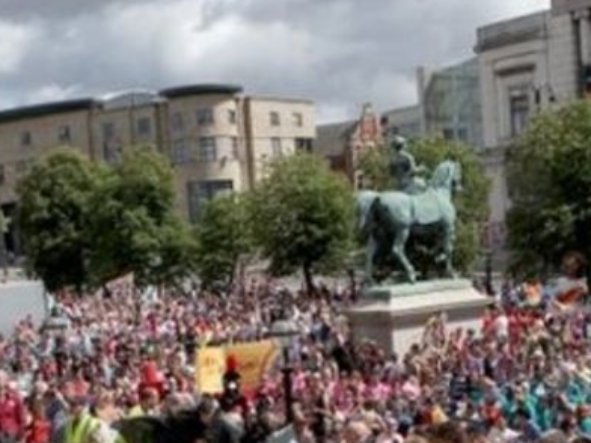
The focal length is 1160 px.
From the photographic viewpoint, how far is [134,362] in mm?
25960

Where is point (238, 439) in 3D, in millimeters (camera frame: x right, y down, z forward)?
(-596, 2292, 12143)

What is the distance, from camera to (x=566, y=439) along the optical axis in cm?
1086

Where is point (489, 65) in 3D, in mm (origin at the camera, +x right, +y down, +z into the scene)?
(12352, -9950, 74927)

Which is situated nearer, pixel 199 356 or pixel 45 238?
pixel 199 356

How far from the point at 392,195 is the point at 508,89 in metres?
49.5

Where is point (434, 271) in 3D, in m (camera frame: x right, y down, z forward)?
(4.31, 1.57, 36.08)

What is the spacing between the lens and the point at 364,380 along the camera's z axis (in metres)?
20.6

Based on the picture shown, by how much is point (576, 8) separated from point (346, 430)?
198 feet

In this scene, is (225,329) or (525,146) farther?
(525,146)

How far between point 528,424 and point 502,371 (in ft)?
18.0

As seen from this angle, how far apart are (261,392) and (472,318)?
10099 millimetres

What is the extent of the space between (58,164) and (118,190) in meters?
7.41

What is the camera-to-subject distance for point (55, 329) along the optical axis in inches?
1297

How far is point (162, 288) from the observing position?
195 feet

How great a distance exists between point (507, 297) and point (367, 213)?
10.5 m

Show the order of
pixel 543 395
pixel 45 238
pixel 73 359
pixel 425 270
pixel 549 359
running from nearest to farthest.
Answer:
pixel 543 395 < pixel 549 359 < pixel 73 359 < pixel 425 270 < pixel 45 238

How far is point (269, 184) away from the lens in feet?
175

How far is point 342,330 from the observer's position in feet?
96.2

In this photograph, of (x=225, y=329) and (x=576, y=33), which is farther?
(x=576, y=33)

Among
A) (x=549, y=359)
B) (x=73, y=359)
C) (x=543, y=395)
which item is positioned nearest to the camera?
(x=543, y=395)

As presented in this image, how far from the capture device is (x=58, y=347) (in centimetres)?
3045

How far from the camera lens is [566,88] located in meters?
69.2
